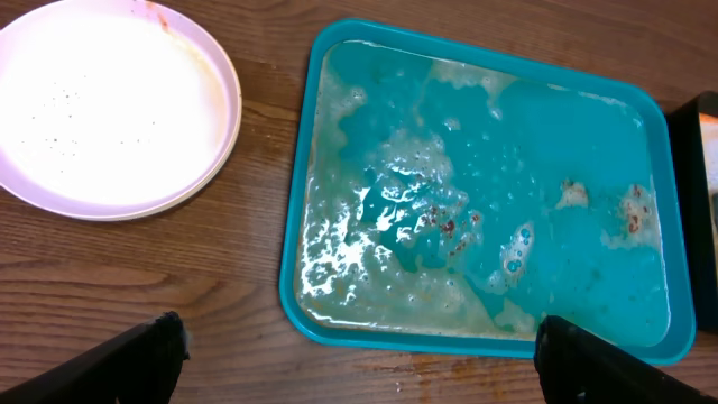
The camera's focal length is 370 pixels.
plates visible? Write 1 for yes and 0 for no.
1
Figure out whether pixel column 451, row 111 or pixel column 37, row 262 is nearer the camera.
pixel column 37, row 262
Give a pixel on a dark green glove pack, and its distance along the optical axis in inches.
no dark green glove pack in view
